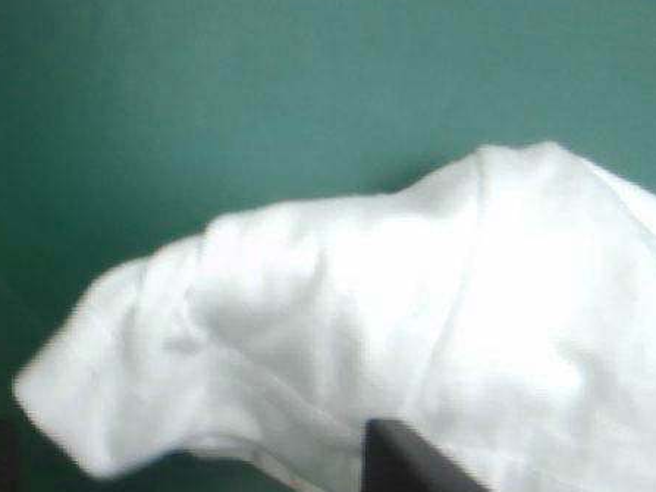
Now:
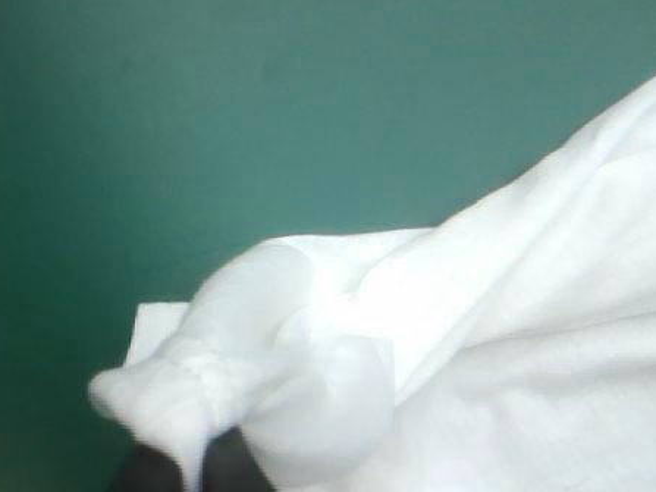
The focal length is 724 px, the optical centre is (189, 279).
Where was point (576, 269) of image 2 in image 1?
out of view
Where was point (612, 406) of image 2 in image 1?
out of view
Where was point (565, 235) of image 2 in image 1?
out of view
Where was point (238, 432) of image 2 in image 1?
on the gripper
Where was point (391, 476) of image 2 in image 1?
out of view
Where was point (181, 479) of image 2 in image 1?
on the gripper
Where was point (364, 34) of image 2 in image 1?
out of view
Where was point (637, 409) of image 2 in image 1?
out of view
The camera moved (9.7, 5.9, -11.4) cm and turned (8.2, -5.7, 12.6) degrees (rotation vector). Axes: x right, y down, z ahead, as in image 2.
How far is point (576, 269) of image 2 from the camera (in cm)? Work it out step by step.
Match in image 1: out of view, so can't triangulate
Depth by eye ≈ 24.9 cm
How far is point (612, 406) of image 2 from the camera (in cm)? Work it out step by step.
Match in image 1: out of view, so can't triangulate
Depth by eye ≈ 25.5 cm
